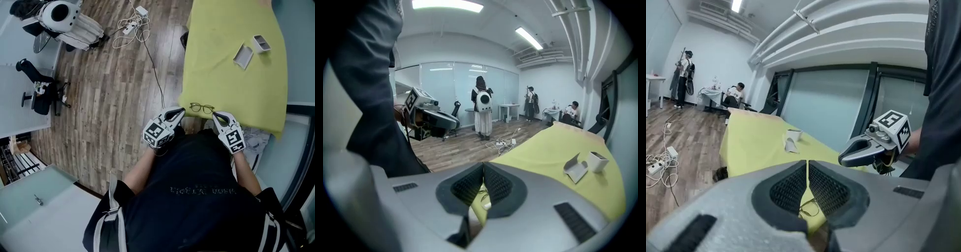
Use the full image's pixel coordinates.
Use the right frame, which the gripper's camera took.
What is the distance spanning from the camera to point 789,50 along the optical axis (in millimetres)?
1559

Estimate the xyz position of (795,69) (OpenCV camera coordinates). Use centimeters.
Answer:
(-20.2, -131.1, 201.4)

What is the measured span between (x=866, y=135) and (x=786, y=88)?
217.2 cm

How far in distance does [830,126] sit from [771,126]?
82.4 cm

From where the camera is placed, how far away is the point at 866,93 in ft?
2.988

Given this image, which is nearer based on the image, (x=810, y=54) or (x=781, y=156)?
(x=781, y=156)

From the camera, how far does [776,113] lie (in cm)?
226.7

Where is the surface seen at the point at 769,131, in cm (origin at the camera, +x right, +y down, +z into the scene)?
(-28.7, 5.4, 78.8)

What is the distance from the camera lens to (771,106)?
2.013 meters

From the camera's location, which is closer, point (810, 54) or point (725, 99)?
point (810, 54)

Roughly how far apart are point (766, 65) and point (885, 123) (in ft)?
11.358

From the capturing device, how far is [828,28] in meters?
0.847

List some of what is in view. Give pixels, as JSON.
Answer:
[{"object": "glasses", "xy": [808, 206]}]

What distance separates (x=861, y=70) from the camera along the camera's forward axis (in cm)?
105.0

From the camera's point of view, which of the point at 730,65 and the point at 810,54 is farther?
the point at 730,65

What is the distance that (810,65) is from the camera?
1.642 m

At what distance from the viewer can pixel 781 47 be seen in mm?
1514

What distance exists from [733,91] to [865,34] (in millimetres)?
3460
